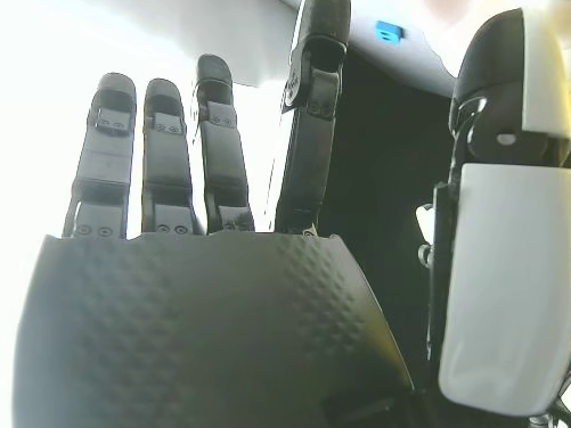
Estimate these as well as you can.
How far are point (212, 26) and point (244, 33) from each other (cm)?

About 4.8 cm apart.

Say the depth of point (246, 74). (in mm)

Maybe 461 mm.

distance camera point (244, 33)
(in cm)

Roughly 43.3 cm.

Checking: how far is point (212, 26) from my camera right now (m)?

0.398 m from the camera.

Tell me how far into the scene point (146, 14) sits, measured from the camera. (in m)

It's roughly 0.342 m from the lens.

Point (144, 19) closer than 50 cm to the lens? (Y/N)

Y

